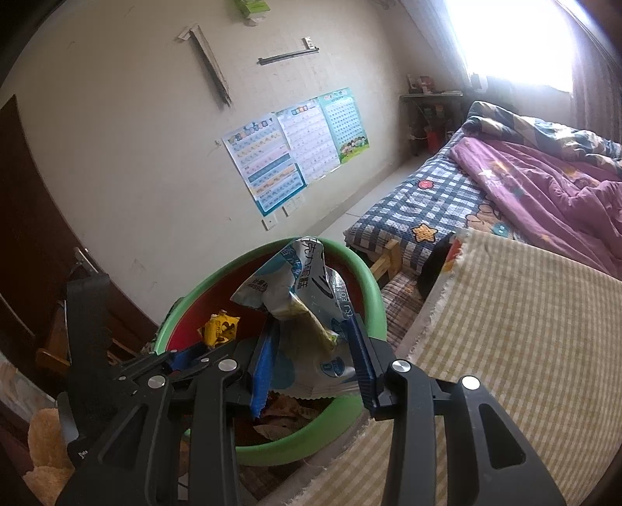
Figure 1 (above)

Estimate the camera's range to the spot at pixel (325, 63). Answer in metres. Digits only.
1.37
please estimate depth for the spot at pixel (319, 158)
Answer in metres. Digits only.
1.66
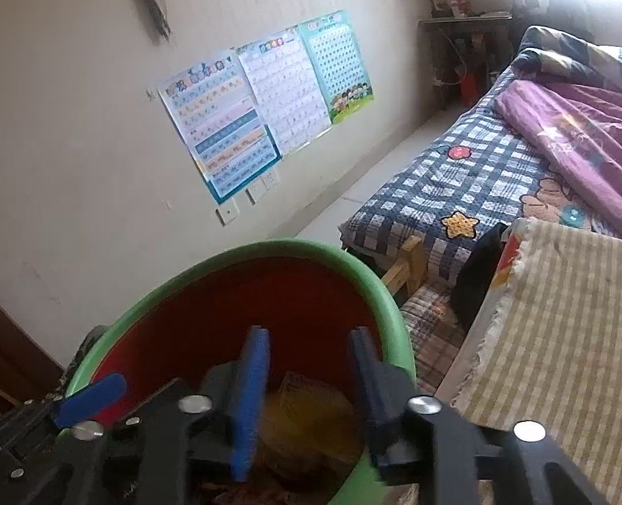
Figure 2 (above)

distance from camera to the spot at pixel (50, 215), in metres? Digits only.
1.03
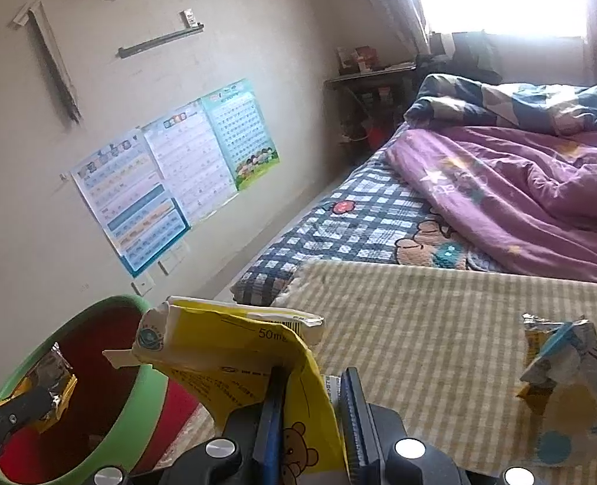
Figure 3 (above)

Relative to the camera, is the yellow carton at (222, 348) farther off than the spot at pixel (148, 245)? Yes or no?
No.
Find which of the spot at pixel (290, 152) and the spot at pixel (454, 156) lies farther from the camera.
spot at pixel (290, 152)
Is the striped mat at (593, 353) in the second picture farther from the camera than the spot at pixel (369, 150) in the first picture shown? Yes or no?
No.
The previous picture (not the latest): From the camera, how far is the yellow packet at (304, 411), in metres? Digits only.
0.29
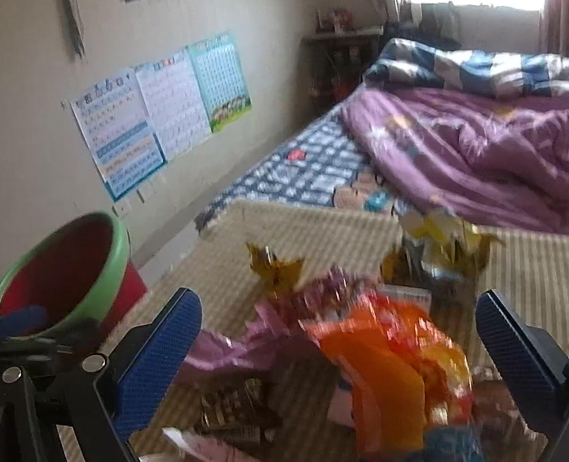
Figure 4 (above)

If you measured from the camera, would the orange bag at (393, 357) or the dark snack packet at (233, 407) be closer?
orange bag
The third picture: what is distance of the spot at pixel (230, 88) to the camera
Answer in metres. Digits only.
1.93
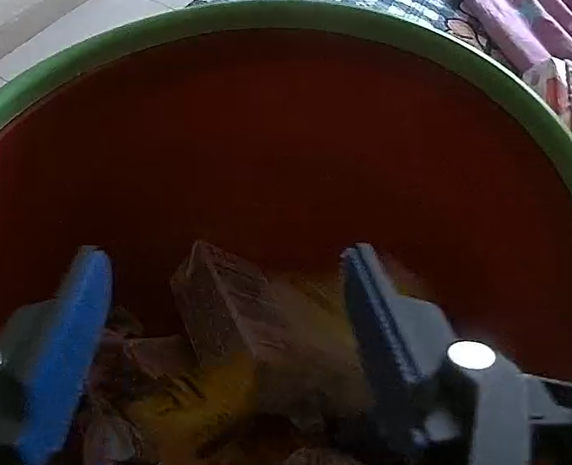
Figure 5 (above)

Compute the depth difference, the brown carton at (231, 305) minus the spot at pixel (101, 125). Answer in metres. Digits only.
0.07
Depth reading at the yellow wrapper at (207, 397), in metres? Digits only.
0.26
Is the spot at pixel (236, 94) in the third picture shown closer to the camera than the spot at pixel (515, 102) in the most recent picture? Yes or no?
No.
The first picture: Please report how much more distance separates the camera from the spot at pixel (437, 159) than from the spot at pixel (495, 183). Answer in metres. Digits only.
0.36
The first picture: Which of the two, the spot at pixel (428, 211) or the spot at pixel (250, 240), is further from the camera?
spot at pixel (250, 240)
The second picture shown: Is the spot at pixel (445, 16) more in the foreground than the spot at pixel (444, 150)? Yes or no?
No.
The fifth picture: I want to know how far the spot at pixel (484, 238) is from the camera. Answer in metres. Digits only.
0.22
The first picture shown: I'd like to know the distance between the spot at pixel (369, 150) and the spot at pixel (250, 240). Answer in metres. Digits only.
1.34
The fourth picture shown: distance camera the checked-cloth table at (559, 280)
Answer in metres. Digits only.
0.25
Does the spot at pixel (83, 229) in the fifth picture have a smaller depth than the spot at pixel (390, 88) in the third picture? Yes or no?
Yes.
